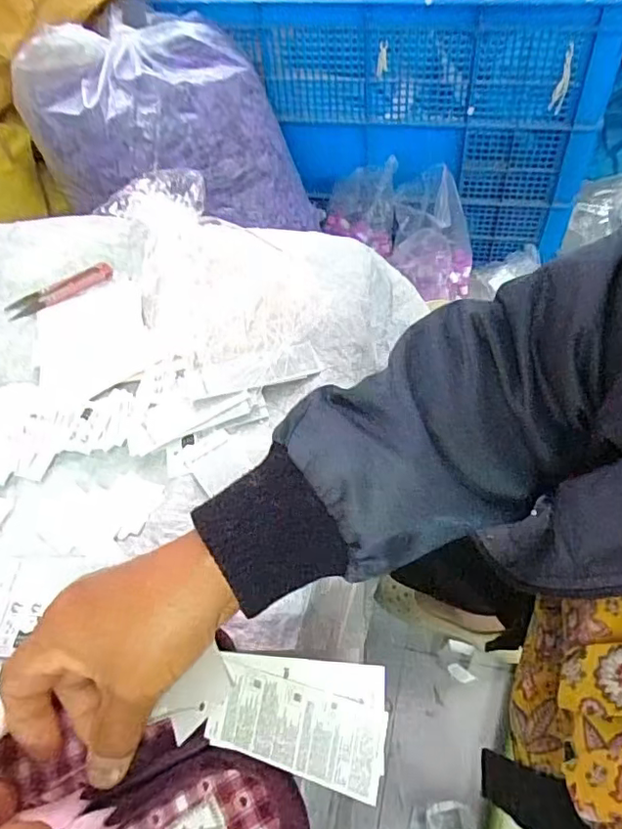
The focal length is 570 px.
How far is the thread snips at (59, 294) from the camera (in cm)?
56.0
